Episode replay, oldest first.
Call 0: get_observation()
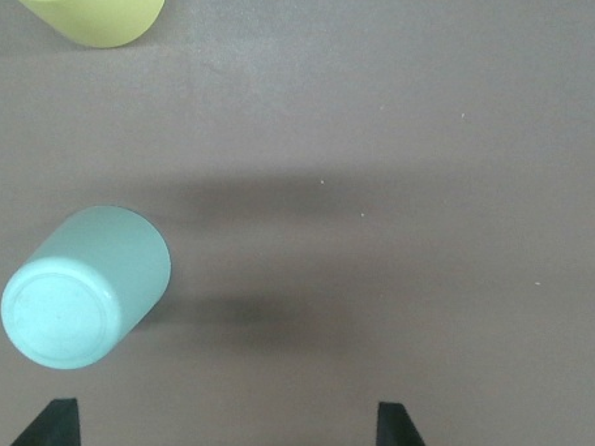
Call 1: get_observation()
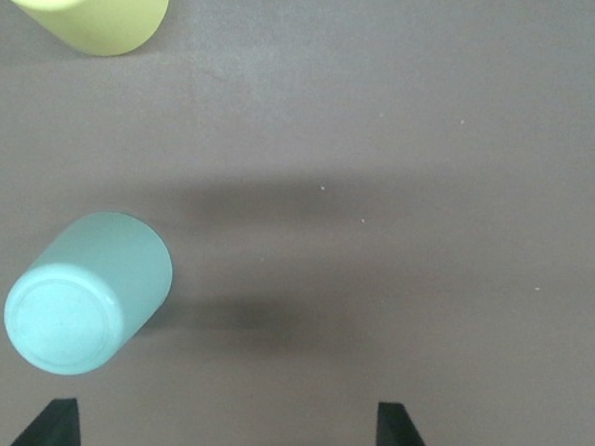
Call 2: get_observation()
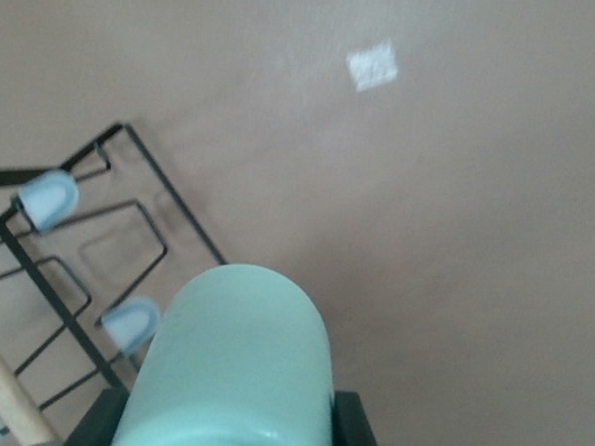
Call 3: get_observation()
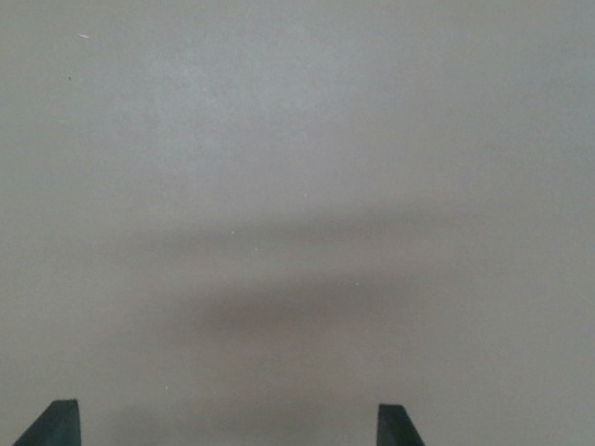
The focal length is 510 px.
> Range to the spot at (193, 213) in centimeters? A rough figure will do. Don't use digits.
Fifty-six centimetres.
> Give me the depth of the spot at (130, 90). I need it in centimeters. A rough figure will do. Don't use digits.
Fifty-three centimetres.
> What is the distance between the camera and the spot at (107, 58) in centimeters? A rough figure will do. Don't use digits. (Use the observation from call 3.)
Fifty-three centimetres.
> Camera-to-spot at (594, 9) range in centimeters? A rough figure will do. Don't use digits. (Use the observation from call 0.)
Twenty-nine centimetres.
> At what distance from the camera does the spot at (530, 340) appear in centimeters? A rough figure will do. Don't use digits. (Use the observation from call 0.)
Thirty-four centimetres.
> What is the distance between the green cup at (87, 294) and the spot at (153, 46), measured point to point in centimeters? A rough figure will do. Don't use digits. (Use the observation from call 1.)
Fifteen centimetres.
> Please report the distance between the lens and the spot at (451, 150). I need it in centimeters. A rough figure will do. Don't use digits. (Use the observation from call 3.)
Fifty-seven centimetres.
